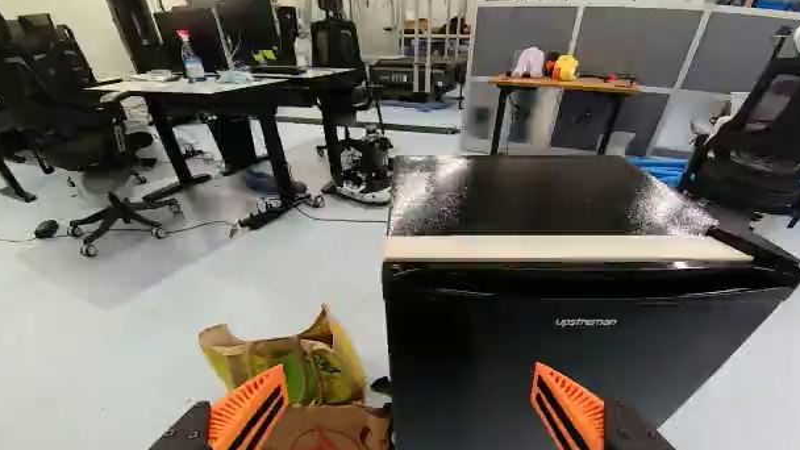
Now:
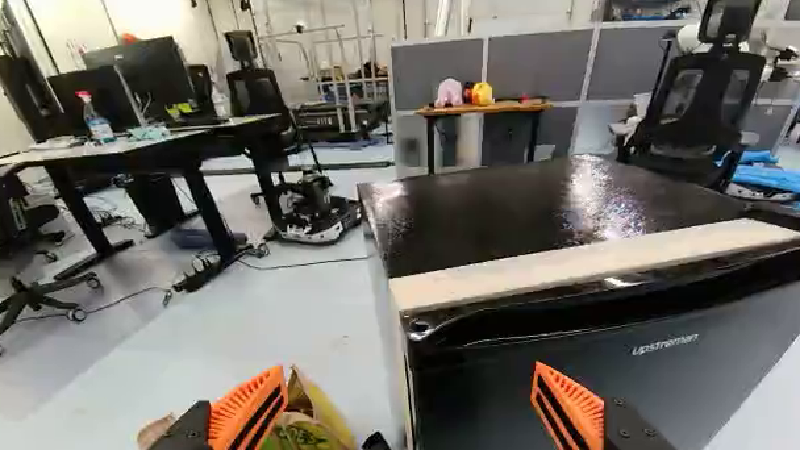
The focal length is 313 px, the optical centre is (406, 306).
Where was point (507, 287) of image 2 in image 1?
[469, 254]
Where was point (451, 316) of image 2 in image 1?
[420, 266]
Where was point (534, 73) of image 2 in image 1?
[629, 51]
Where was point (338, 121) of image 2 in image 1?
[413, 79]
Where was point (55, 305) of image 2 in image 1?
[143, 222]
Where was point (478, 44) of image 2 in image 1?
[571, 12]
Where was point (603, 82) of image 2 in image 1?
[702, 71]
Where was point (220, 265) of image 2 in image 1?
[280, 209]
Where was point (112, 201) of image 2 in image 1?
[195, 135]
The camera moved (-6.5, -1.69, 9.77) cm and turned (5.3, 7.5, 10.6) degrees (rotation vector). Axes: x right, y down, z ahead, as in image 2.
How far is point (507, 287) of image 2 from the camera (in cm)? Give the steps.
In image 1: (469, 254)
Lens distortion: small
Corrected for the turn = (469, 254) rotated by (-5.3, -7.5, -10.6) degrees = (419, 277)
Parallax in x = 419 - 507 = -88 px
Pixels from centre = 419 - 406 = 13 px
Depth = (focal length × move right - pixels from centre × move ahead) / parallax = (313 × (-6.5) - 13 × 9.77) / (-88) = (-2034.5 - 127.01) / (-88) = -2161.51 / (-88) = 24.6 cm
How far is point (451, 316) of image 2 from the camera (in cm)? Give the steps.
In image 1: (420, 266)
Lens distortion: small
Corrected for the turn = (420, 266) rotated by (-5.3, -7.5, -10.6) degrees = (374, 297)
Parallax in x = 374 - 451 = -77 px
Pixels from centre = 374 - 406 = -32 px
Depth = (focal length × move right - pixels from centre × move ahead) / parallax = (313 × (-6.5) - (-32) × 9.77) / (-77) = (-2034.5 - (-312.64)) / (-77) = -1721.86 / (-77) = 22.4 cm
